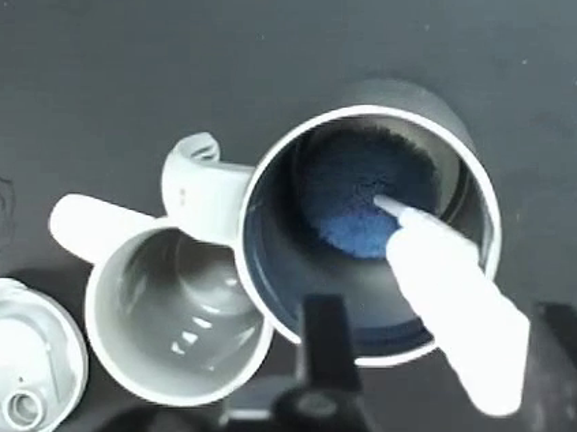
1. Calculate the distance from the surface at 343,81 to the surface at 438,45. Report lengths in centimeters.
5.3 centimeters
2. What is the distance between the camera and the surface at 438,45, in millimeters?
535 millimeters
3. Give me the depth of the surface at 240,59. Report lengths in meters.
0.547 meters
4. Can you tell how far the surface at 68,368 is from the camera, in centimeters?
57.1 centimeters
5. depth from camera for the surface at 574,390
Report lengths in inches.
6.1 inches
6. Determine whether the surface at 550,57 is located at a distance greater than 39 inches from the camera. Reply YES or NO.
NO
